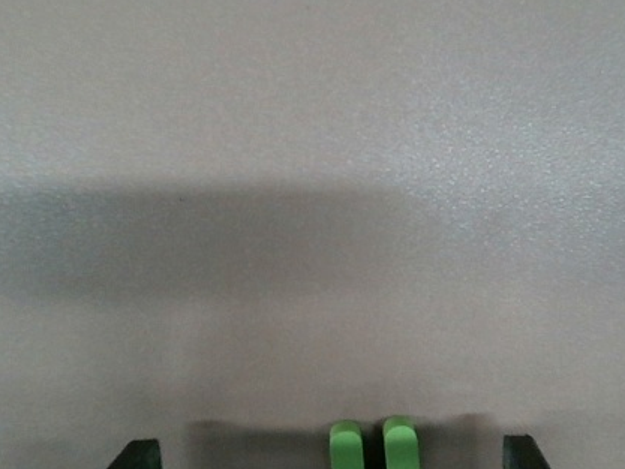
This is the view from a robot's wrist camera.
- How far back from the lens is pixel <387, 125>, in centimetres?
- 15.4 cm
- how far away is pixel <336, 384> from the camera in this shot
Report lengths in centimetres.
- 15.9 cm
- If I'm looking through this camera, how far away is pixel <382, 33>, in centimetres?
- 15.2 cm
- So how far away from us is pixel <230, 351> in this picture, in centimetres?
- 16.0 cm
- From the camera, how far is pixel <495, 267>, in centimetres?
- 15.4 cm
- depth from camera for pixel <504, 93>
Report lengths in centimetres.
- 15.1 cm
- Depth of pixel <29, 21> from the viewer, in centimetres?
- 15.7 cm
